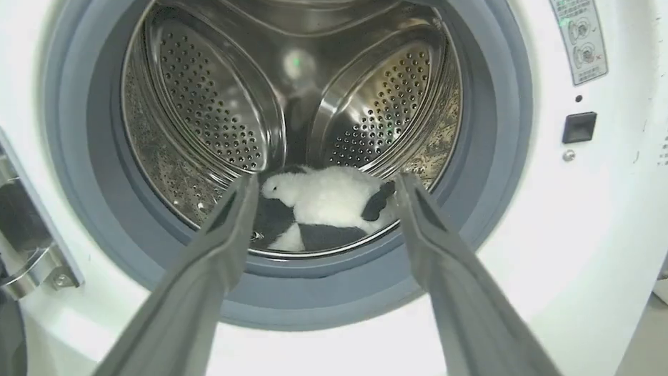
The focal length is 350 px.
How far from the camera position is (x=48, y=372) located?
0.311 m

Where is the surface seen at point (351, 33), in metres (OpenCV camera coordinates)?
(0.027, -0.258, 0.566)

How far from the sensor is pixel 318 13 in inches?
21.04

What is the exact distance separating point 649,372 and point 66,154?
0.823 metres

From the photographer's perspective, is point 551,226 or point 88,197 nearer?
point 88,197

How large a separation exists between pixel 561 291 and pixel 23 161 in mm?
433

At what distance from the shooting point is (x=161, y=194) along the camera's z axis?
13.72 inches

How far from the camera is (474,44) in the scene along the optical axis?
0.219 metres

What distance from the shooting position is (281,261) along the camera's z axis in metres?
0.389

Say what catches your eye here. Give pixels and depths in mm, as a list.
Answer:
- metal hinge (2,201): 239 mm

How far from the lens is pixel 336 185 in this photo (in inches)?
18.84

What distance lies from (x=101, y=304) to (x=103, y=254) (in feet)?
0.183

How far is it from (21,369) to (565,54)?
1.484 feet

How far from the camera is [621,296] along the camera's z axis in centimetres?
31.6

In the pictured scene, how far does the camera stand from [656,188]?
25.7cm

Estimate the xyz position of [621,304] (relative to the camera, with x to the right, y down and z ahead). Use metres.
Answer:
(0.268, 0.109, 0.322)

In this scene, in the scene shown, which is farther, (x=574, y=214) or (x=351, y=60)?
(x=351, y=60)

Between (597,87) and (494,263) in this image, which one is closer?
(597,87)
